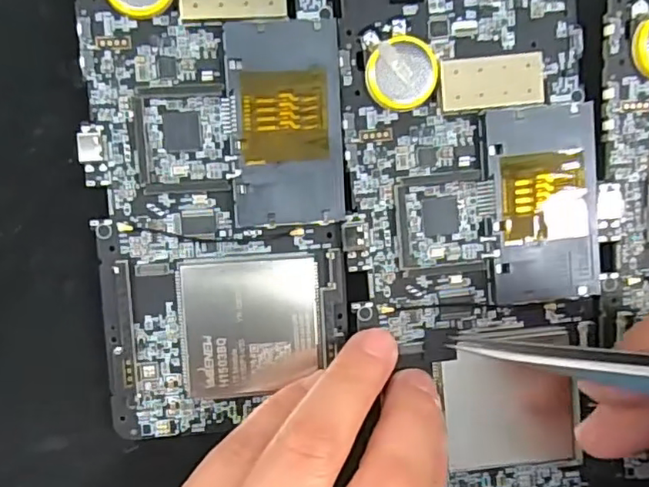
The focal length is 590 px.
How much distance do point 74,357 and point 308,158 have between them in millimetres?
94

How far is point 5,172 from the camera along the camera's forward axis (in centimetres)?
17.2

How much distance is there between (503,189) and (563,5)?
56 mm

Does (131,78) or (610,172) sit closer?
(131,78)

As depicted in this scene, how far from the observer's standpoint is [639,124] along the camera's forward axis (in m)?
0.19

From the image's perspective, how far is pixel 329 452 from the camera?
137 millimetres

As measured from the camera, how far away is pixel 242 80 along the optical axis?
0.565ft

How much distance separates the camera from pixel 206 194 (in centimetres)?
17.4

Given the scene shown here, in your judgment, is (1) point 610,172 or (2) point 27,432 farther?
(1) point 610,172

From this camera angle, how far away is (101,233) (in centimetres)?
16.8

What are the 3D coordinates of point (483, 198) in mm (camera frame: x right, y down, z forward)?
(47, -13, 187)

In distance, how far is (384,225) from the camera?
0.18 meters

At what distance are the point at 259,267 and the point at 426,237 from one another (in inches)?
2.03

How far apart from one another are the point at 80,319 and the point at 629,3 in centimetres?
18.7

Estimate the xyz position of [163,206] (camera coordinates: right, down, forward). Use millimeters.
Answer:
(-48, -11, 171)

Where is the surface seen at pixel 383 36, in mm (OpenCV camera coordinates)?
(16, -60, 183)

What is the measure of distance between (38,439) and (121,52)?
0.386 feet

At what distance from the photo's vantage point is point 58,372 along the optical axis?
0.17 m

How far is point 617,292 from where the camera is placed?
19.2cm

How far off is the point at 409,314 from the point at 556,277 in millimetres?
45
